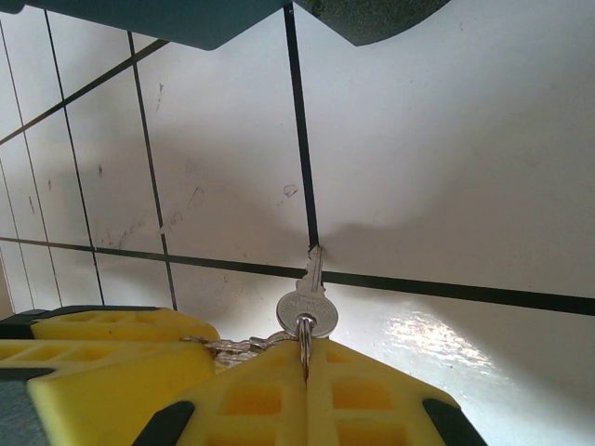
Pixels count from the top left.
what's the real distance the white table near <446, 139> to pixel <590, 143>
Use inches. Format: JSON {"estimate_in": 1.1}
How far back from the lens is the white table near <446, 139>, in inches? Format: JSON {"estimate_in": 3.6}
If you measured straight from pixel <562, 370> to pixel <246, 386> with a ruler, what would you get, in inches? Format: JSON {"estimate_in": 2.9}
What is the true 3D distance from pixel <561, 414> to pixel <495, 198>, in inches? Format: JSON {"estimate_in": 2.1}
Pixel <590, 143> — depth, in inches? Format: JSON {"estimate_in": 2.9}
At what distance from the camera does pixel <246, 386> appear, in inches? Format: JSON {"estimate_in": 2.8}
What's the range from the camera to pixel <562, 370>, in inches? Format: JSON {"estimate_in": 3.3}
What's the depth of pixel <512, 244> in this frame, in inches? Format: JSON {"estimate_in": 3.4}
